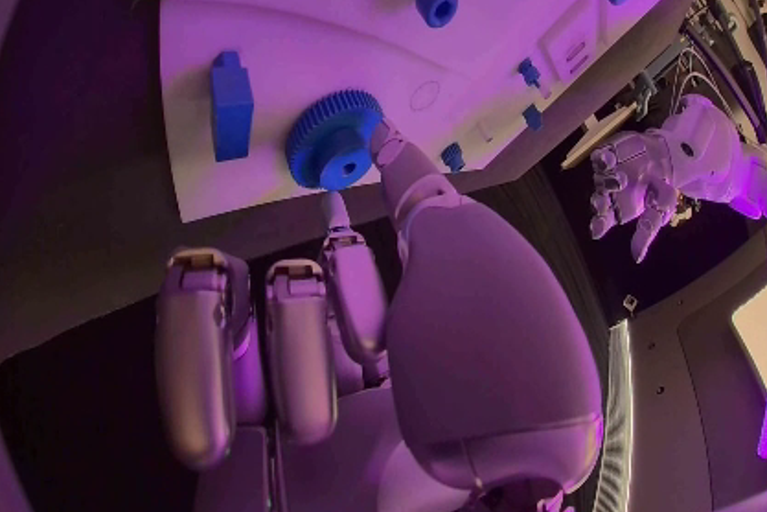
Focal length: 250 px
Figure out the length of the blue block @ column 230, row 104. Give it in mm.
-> 31 millimetres
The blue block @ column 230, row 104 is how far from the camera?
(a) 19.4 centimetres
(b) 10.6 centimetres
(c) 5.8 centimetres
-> c
